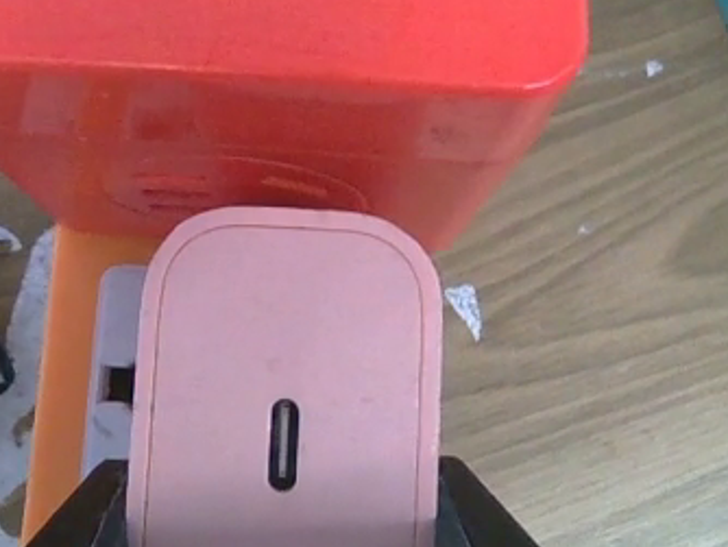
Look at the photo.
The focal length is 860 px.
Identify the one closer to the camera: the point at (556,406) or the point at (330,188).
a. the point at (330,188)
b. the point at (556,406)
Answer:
a. the point at (330,188)
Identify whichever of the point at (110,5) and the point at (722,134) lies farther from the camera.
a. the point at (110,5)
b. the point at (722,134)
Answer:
b. the point at (722,134)
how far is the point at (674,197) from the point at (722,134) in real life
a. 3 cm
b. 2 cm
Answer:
b. 2 cm
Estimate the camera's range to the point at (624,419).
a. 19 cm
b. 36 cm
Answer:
a. 19 cm
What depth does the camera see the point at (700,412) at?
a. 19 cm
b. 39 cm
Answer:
a. 19 cm
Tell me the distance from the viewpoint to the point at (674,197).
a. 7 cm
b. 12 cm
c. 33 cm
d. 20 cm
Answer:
d. 20 cm
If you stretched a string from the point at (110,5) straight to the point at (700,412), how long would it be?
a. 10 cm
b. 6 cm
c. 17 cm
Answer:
c. 17 cm
